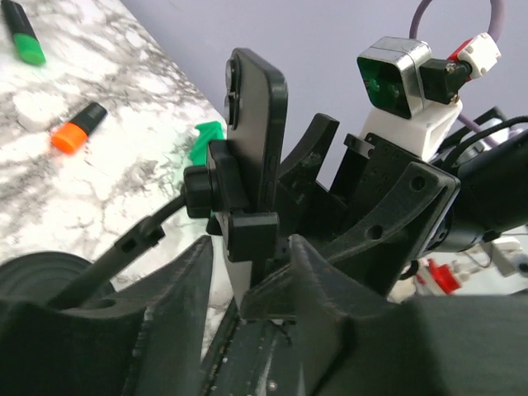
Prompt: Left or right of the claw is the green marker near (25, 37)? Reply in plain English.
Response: To grasp the green marker near (25, 37), the jaws have to slide left.

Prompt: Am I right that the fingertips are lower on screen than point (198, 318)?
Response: No.

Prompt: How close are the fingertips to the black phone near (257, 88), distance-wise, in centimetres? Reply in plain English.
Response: The gap from the gripper tips to the black phone near (257, 88) is around 6.7 cm.

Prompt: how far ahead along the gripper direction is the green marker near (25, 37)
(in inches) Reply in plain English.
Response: Ignoring sideways offset, the green marker near (25, 37) is ahead of the fingertips along the gripper's pointing direction by 12.9 in.

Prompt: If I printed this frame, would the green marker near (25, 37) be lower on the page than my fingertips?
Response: No.

